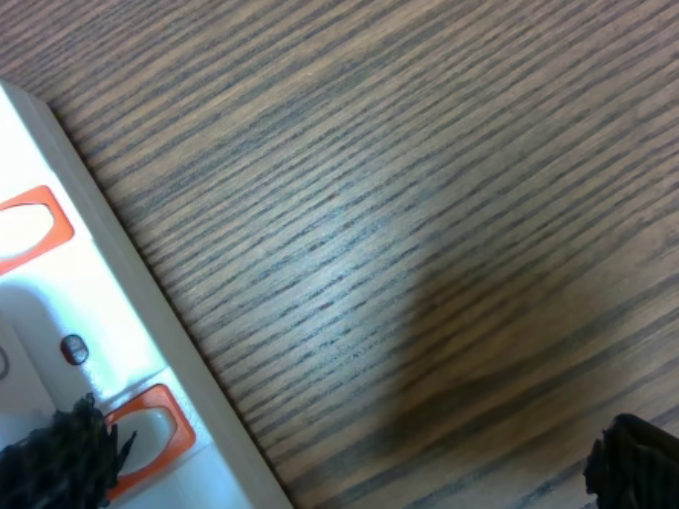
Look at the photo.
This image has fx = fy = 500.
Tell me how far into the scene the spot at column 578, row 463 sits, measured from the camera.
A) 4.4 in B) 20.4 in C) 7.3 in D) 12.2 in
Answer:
A
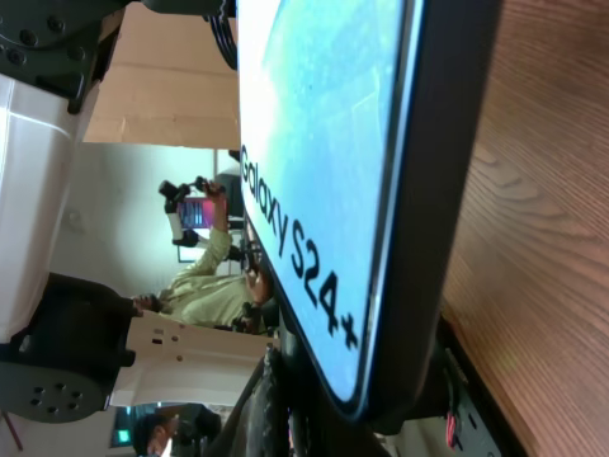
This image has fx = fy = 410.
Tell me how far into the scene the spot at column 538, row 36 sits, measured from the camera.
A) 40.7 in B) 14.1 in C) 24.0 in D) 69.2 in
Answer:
B
